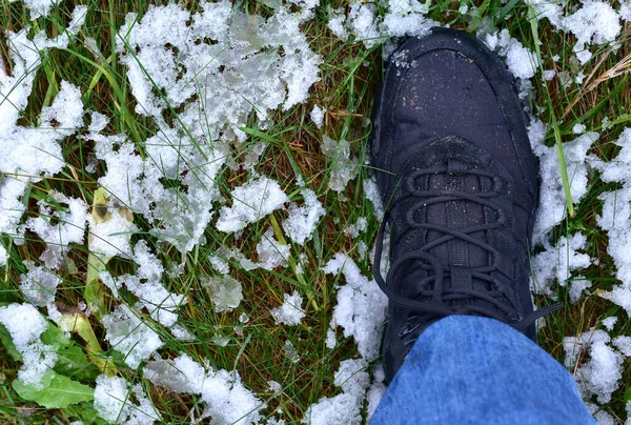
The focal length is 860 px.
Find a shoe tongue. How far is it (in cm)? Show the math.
Position in the image: (456, 221)
Opposite edges: (451, 159), (462, 288)
Span in the image = sqrt((462 - 451)^2 + (288 - 159)^2) = 129 px
True span: about 8.8 cm
Depth = focal length * true span / span in the image = 860 * 8.8 / 129 = 58.7 cm
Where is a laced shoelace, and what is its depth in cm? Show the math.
Position in the image: (431, 263)
Opposite edges: (406, 179), (520, 330)
Span in the image = sqrt((520 - 406)^2 + (330 - 179)^2) = 189 px
True span: about 12.3 cm
Depth = focal length * true span / span in the image = 860 * 12.3 / 189 = 56.0 cm
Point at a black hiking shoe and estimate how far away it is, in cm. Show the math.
Position in the image: (453, 189)
Opposite edges: (393, 376), (444, 28)
Span in the image = sqrt((444 - 393)^2 + (376 - 28)^2) = 352 px
True span: about 24.1 cm
Depth = focal length * true span / span in the image = 860 * 24.1 / 352 = 58.9 cm
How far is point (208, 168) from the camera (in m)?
0.59
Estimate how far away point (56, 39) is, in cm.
59.1
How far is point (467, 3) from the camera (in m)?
0.59
